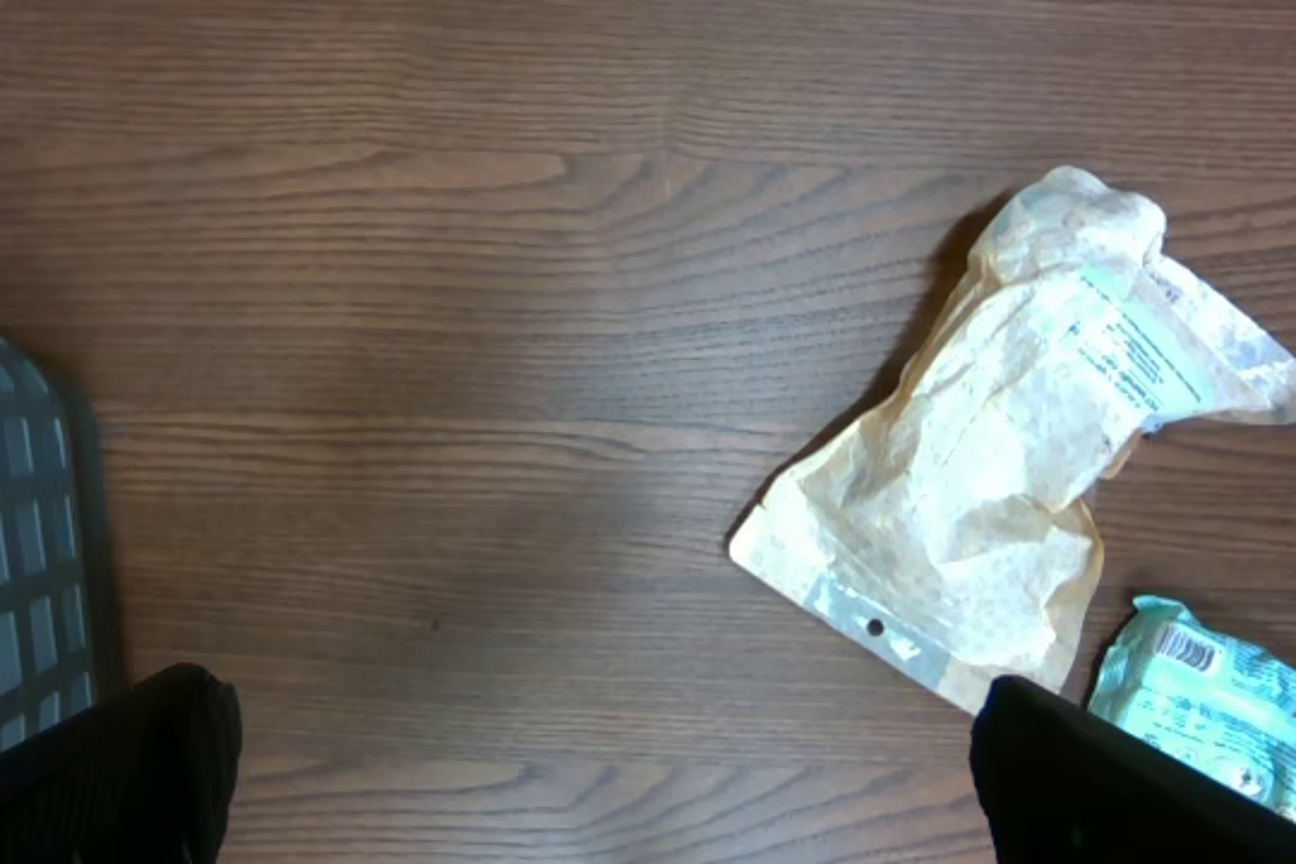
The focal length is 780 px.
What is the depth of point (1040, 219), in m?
0.321
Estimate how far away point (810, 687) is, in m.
0.369
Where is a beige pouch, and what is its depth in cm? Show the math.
Pixel: (922, 531)
Edge pixels: (852, 638), (1194, 277)
Apparent size = √((1194 - 852)² + (638 - 277)²) = 497 px
Real size ≈ 20.9 cm
Distance from the camera = focal length × real size / apparent size = 780 × 20.9 / 497 = 32.8 cm
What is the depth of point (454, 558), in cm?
36.3
